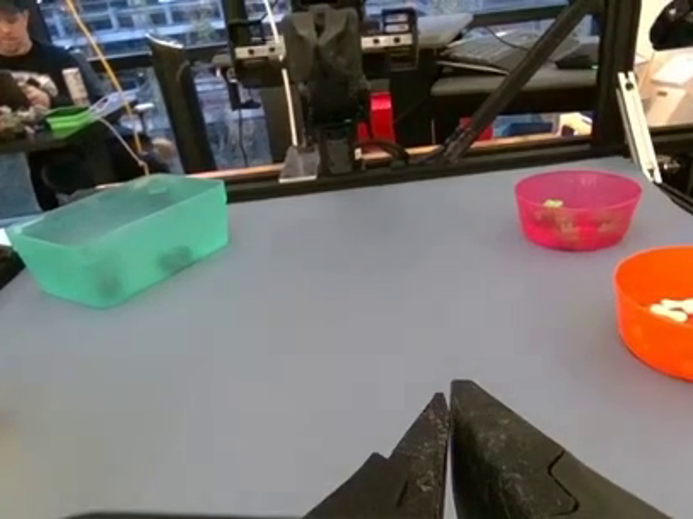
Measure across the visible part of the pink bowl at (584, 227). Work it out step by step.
Real size ≈ 10.2 cm
Edge pixels: (519, 210), (634, 210)
Apparent size = 634 − 519 = 115 px
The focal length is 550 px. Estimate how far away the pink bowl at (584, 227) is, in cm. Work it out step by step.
Distance = focal length × real size ÷ apparent size = 550 × 10.2 ÷ 115 = 48.8 cm
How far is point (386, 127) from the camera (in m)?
1.008
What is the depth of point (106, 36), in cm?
289.7
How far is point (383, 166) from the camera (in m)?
0.762
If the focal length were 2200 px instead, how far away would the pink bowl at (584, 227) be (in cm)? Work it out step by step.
Distance = focal length × real size ÷ apparent size = 2200 × 10.2 ÷ 115 = 195.1 cm
